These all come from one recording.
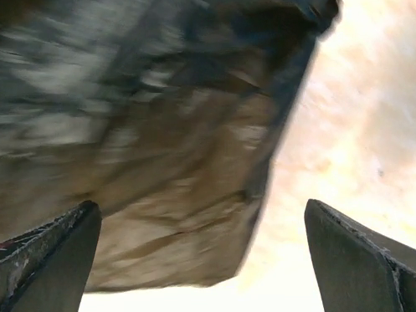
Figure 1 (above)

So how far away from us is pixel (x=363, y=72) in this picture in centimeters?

40.7

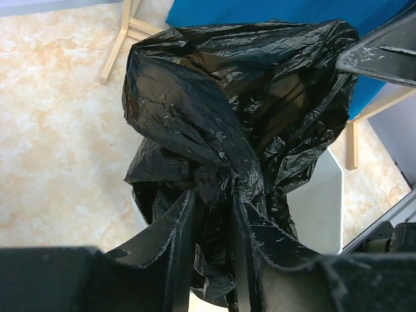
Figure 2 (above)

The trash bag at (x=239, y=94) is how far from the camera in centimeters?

20.1

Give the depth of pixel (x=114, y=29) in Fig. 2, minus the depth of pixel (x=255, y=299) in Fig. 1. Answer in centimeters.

25.2

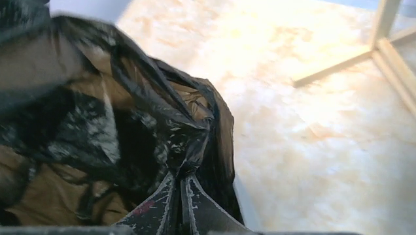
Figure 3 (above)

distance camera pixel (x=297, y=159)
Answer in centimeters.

46.1

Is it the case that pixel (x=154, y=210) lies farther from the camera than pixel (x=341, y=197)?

No

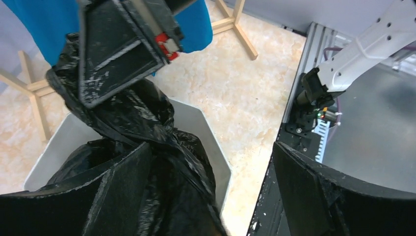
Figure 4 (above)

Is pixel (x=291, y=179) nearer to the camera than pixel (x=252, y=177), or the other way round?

pixel (x=291, y=179)

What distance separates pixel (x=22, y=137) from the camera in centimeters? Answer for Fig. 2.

48.6

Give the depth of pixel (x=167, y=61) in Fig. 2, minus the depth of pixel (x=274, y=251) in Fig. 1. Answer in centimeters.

-18.6

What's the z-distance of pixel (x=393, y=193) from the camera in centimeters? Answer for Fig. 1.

37.0

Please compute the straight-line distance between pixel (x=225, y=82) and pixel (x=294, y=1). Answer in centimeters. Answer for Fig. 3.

21.4

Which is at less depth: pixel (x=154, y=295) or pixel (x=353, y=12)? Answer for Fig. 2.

pixel (x=154, y=295)

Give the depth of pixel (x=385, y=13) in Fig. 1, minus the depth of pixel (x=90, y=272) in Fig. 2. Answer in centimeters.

38.3

